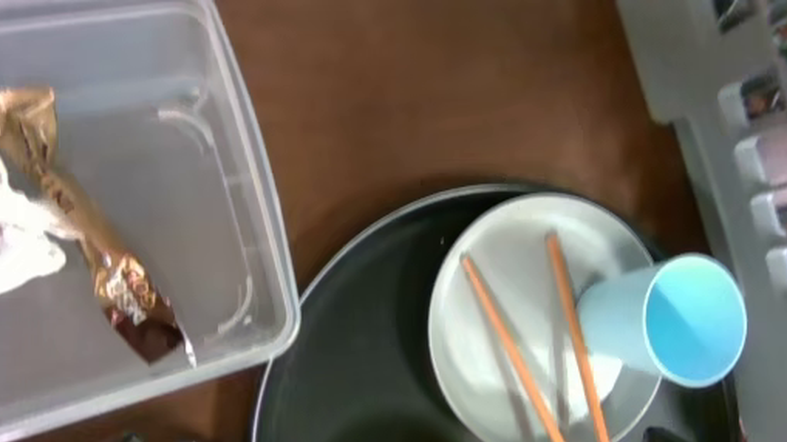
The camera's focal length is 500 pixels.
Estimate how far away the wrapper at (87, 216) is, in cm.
26.7
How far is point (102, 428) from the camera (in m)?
0.305
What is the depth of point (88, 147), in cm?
31.5
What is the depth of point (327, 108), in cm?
35.4
